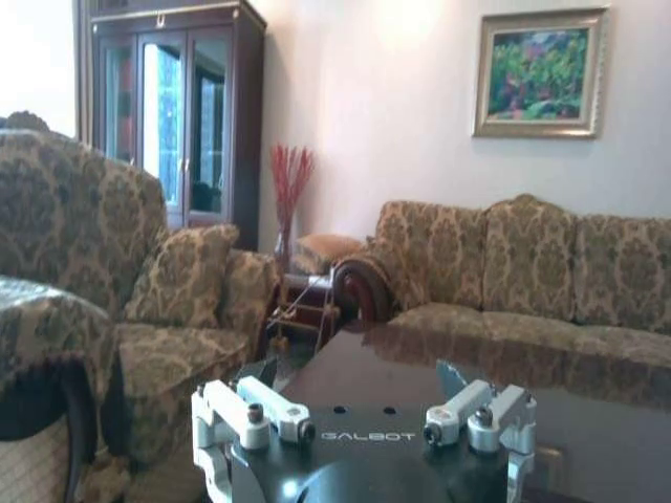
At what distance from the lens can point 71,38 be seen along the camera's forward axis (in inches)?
119.28

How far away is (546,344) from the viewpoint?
5.224 ft

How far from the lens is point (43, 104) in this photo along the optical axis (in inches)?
111.66

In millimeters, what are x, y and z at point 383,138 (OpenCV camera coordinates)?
(363, -689, 2751)

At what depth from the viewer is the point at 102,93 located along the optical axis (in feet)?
10.262

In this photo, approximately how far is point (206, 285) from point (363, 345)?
2.335 feet

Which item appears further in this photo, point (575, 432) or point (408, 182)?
point (408, 182)

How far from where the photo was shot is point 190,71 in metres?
2.787

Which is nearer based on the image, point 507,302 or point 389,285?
point 389,285

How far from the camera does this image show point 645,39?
2.217 metres

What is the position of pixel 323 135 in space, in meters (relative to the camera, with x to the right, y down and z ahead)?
(-0.126, -0.747, 2.906)

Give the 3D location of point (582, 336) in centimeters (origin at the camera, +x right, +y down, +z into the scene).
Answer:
(118.8, 30.9, 163.6)

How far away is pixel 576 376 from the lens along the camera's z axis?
104.6 centimetres

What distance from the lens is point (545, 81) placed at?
2386mm

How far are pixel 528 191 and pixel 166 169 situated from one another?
2.900 m

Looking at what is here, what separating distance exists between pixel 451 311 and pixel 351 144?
1.383 m

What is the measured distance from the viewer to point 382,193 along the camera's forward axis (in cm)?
276.8

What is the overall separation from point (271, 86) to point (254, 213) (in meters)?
0.864

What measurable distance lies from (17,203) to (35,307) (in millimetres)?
704

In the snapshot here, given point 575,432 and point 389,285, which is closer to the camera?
point 575,432

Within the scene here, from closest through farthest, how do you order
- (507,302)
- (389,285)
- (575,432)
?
(575,432), (389,285), (507,302)

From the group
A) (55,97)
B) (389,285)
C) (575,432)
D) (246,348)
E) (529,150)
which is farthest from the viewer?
(55,97)

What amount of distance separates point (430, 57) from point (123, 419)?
2.597 metres
